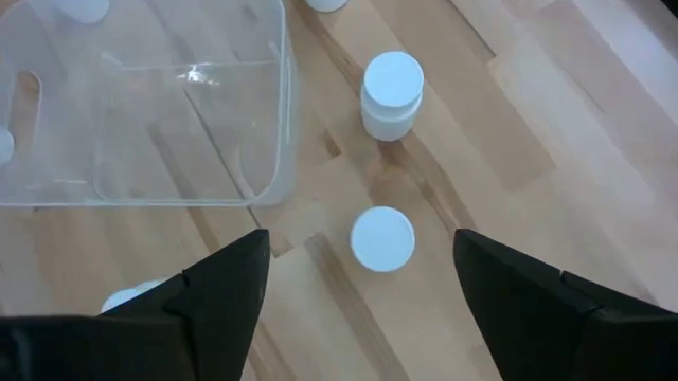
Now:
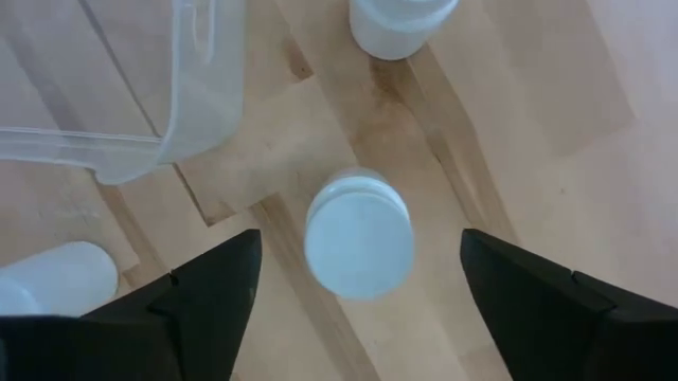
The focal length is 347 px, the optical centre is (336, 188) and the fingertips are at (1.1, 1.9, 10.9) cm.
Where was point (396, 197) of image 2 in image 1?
[404, 217]
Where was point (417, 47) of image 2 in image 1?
[406, 131]
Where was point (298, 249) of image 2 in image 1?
[338, 271]
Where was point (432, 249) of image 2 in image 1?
[430, 263]
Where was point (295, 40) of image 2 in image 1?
[329, 134]
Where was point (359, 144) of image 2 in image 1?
[375, 193]
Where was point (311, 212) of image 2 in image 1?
[350, 230]
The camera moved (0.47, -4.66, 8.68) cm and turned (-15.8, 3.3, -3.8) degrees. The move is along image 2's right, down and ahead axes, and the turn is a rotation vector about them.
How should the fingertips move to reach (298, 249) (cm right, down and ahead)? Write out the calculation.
In image 1: (338, 271)
Lens distortion: small
With the camera's turn undone = (338, 271) rotated by (15.8, -3.3, 3.8) degrees = (316, 173)
Shift in y = 173 - 249 = -76 px
Pixels from centre = 173 - 188 = -15 px
Depth = (focal length × move down - pixels from centre × move ahead) / shift = (347 × (-4.66) - (-15) × 8.68) / (-76) = (-1617.02 - (-130.2)) / (-76) = -1486.82 / (-76) = 19.6 cm
Right of the camera = (x - centre x) × depth / focal length = (298 - 336) × 19.6 / 347 = -2.1 cm
Down from the camera = (y - centre y) × depth / focal length = (249 - 188) × 19.6 / 347 = 3.4 cm
From the fingertips = (right, down, depth) - fingertips = (-2.1, 3.4, 19.6) - (1.1, 1.9, 10.9) = (-3.2, 1.5, 8.7) cm
Between the fingers? no
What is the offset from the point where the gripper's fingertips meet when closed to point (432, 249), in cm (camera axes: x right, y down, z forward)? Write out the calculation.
In image 1: (430, 263)
Lens distortion: small
With the camera's turn undone = (430, 263) rotated by (15.8, -3.3, 3.8) degrees = (405, 171)
Shift in y = 171 - 249 = -78 px
Pixels from centre = 171 - 188 = -17 px
Depth = (focal length × move down - pixels from centre × move ahead) / shift = (347 × (-4.66) - (-17) × 8.68) / (-78) = (-1617.02 - (-147.56)) / (-78) = -1469.46 / (-78) = 18.8 cm
Right of the camera = (x - centre x) × depth / focal length = (432 - 336) × 18.8 / 347 = 5.2 cm
Down from the camera = (y - centre y) × depth / focal length = (249 - 188) × 18.8 / 347 = 3.3 cm
From the fingertips = (right, down, depth) - fingertips = (5.2, 3.3, 18.8) - (1.1, 1.9, 10.9) = (4.1, 1.4, 7.9) cm
Between the fingers? no
